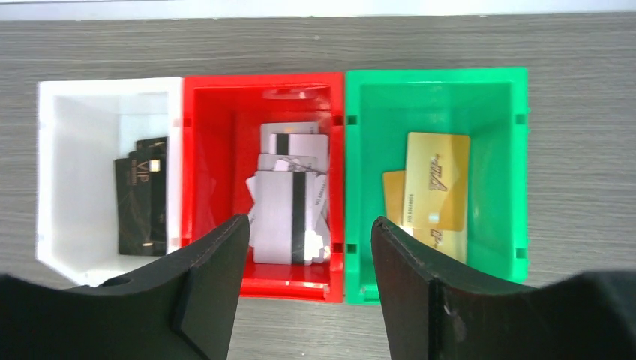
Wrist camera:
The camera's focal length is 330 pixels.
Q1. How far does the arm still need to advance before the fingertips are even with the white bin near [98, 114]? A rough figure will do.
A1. 16 centimetres

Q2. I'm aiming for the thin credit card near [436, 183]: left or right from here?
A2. Right

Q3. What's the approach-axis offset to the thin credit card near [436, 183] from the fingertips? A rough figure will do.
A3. 10 centimetres

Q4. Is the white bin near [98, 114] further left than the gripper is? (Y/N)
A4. Y

